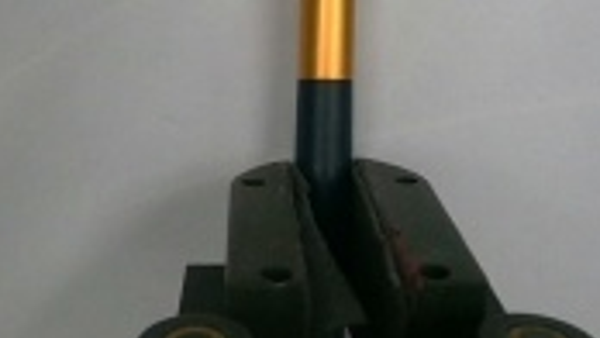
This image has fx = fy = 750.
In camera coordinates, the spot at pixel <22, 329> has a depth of 10.3 centimetres.
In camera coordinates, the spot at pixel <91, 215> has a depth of 10.3 centimetres.
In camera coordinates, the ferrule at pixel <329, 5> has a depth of 10.2 centimetres.
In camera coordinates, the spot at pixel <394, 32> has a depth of 10.8 centimetres.
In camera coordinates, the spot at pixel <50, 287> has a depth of 10.3 centimetres.
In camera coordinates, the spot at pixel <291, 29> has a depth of 10.5 centimetres.
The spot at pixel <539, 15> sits 11.0 centimetres from the camera.
